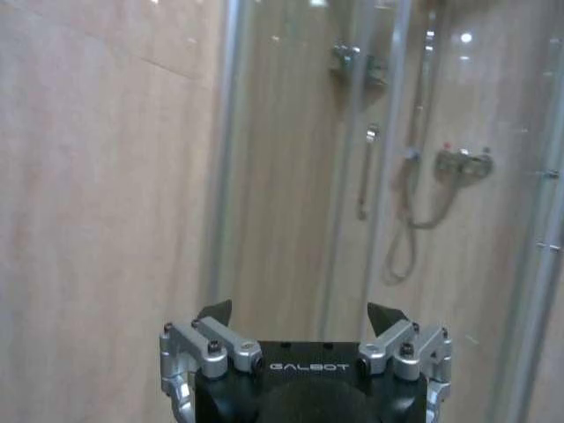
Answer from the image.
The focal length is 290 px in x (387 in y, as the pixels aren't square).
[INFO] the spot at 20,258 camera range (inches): 19
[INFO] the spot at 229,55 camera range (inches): 30
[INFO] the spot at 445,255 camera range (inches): 46
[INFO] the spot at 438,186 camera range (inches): 46
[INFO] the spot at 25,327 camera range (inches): 20
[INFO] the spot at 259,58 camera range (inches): 28
